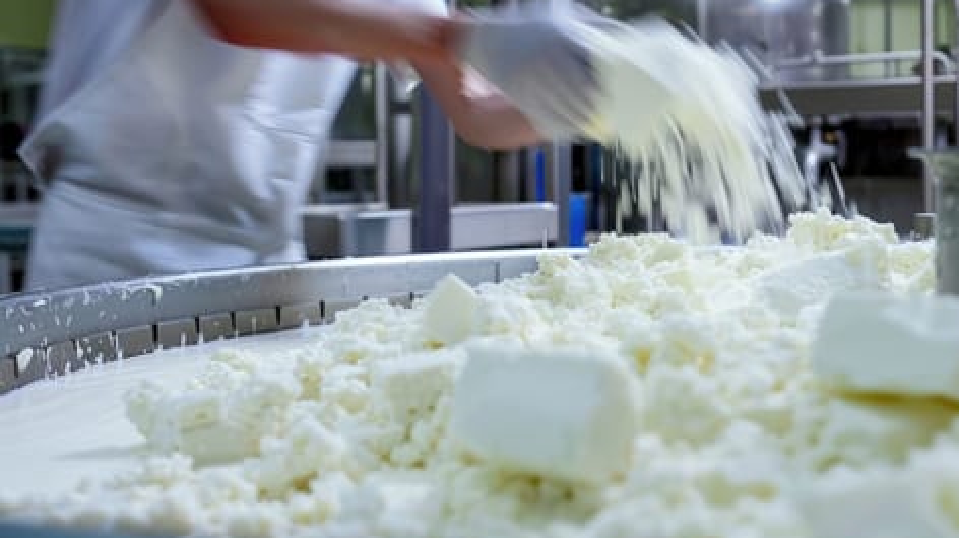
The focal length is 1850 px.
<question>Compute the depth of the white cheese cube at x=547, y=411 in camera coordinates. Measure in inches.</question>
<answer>Roughly 46.4 inches.</answer>
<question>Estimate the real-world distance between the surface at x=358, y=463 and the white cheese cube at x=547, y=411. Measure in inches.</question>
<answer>Around 6.2 inches, point to point.</answer>
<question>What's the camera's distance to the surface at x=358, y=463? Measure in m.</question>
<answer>I'd say 1.253 metres.</answer>
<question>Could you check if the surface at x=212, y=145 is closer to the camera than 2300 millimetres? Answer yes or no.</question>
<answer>Yes.</answer>
